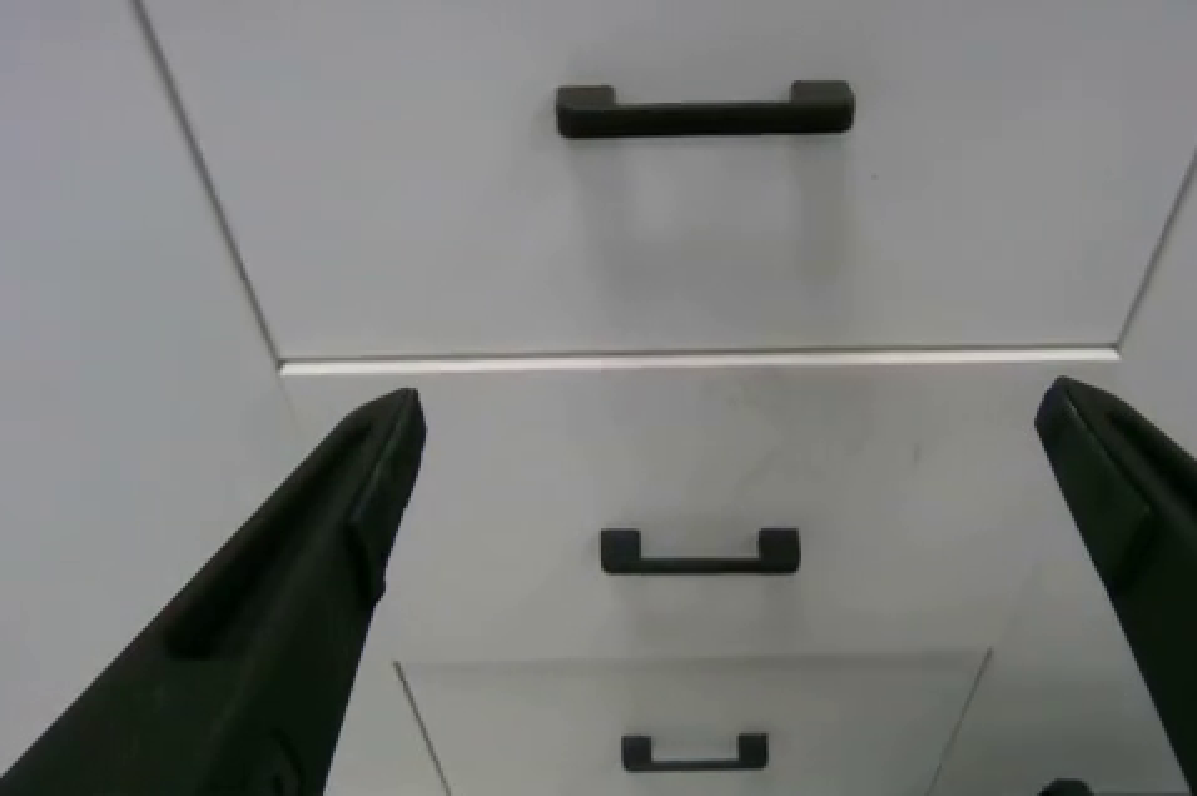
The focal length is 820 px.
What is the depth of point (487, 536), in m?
0.421
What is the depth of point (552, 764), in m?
0.572
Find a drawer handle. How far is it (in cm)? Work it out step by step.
Location: (817, 108)
Opposite edges: (557, 112), (854, 106)
Apparent size = √((854 − 557)² + (112 − 106)²) = 297 px
True size ≈ 10.0 cm
Distance = focal length × true size / apparent size = 820 × 10.0 / 297 = 27.6 cm
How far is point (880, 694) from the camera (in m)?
0.529
